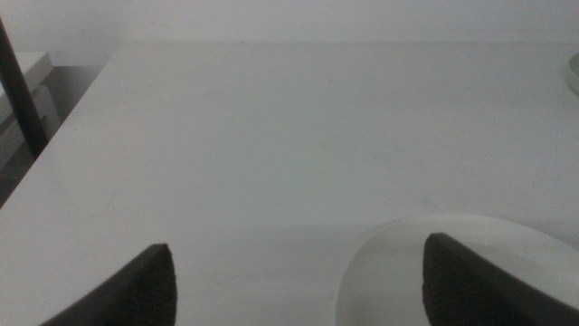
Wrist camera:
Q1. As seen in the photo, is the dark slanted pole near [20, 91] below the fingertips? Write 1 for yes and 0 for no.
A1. 0

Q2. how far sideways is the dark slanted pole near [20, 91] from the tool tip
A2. 25.0 centimeters to the left

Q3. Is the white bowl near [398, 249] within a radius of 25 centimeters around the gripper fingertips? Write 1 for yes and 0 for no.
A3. 1

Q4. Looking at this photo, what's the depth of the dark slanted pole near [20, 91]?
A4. approx. 37.7 centimeters

